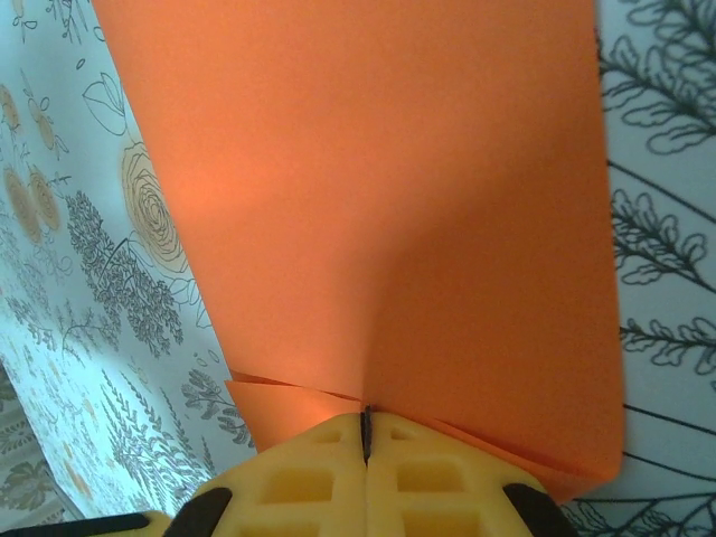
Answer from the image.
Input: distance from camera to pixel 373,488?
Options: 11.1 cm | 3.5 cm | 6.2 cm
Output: 6.2 cm
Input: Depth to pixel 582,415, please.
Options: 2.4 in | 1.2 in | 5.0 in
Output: 2.4 in
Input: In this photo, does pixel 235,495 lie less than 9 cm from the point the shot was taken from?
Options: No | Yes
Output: Yes
